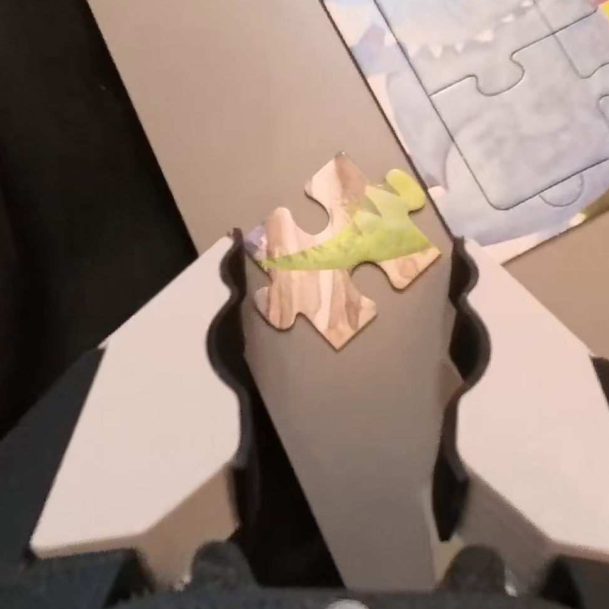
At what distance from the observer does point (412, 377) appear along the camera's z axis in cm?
15.6

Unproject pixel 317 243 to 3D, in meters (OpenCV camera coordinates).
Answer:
(0.006, -0.020, 0.163)

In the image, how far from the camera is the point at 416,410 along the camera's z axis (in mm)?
154

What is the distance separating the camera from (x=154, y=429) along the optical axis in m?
0.079

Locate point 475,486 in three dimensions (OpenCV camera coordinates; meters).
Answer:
(0.024, 0.025, 0.068)

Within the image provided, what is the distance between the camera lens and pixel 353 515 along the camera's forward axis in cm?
15.4

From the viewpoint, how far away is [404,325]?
157 mm

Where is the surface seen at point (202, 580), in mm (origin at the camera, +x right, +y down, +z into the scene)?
(-11, 31, 60)

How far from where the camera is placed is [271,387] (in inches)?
6.32

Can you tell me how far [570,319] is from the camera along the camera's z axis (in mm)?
151

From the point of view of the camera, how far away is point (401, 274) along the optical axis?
158 millimetres

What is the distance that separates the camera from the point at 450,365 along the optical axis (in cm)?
15.4
